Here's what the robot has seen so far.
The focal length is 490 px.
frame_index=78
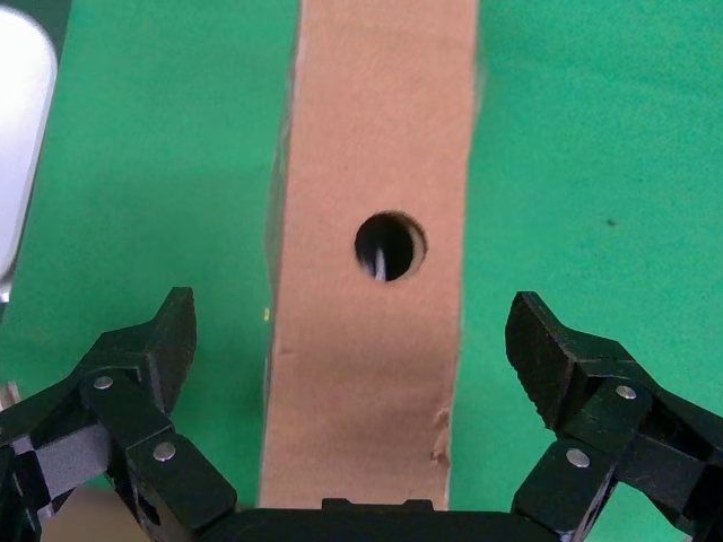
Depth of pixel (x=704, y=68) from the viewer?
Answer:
43.7 centimetres
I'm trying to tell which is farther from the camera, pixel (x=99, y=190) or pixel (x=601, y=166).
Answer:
Pixel (x=601, y=166)
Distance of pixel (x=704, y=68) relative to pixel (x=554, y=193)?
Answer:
17.1 centimetres
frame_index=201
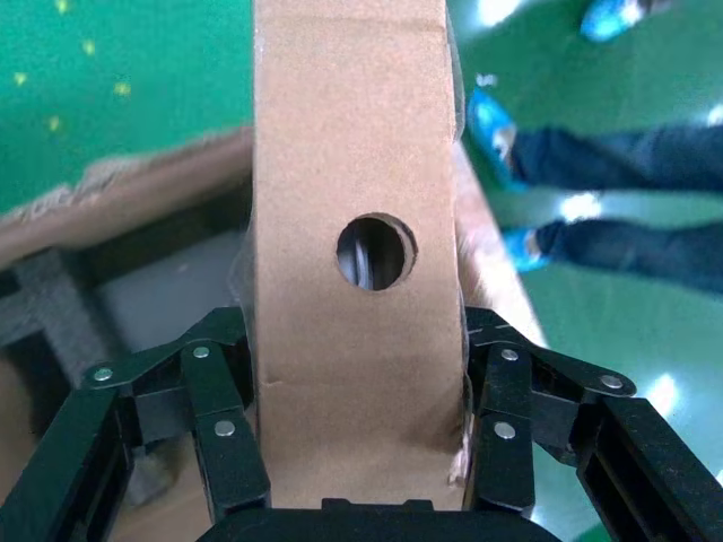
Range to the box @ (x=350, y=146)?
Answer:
11.5 centimetres
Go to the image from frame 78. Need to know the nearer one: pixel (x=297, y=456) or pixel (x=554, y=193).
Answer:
Pixel (x=297, y=456)
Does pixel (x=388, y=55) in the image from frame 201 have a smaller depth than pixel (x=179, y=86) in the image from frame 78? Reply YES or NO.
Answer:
YES
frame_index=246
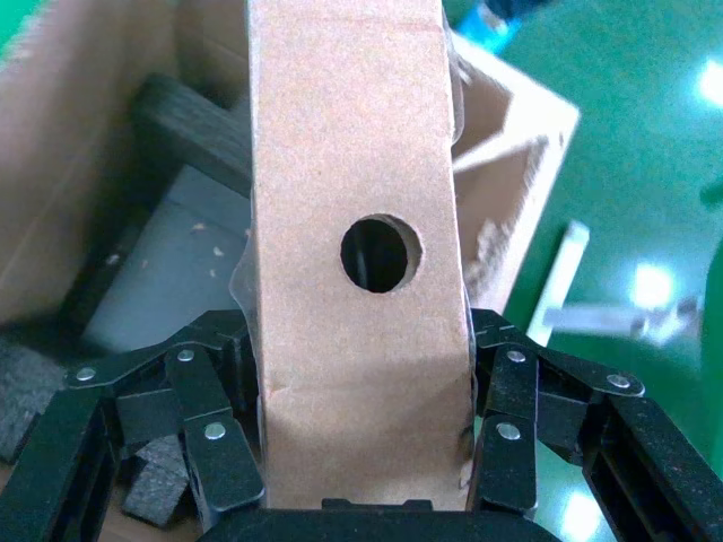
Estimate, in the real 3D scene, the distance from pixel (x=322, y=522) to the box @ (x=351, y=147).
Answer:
8.2 centimetres
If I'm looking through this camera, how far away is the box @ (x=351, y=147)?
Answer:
11.8 centimetres
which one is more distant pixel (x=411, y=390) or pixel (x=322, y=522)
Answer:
Pixel (x=411, y=390)
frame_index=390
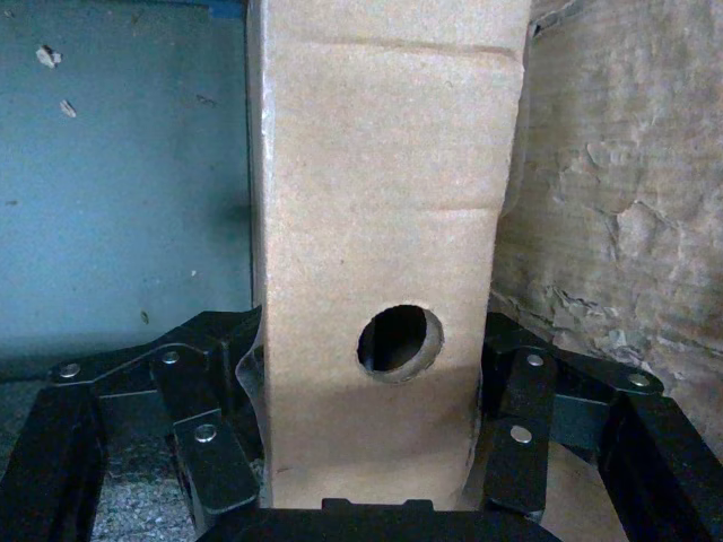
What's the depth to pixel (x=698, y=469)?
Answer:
8.7 centimetres
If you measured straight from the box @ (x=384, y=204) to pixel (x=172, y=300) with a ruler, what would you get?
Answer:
18.7 centimetres
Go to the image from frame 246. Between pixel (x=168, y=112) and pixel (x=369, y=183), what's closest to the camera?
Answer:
Pixel (x=369, y=183)
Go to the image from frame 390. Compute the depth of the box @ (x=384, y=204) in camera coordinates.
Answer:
10.8 centimetres
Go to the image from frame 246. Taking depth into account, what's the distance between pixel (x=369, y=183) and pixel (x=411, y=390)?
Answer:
5.0 centimetres
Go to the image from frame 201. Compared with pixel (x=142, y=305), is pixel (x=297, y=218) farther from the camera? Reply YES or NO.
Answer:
NO
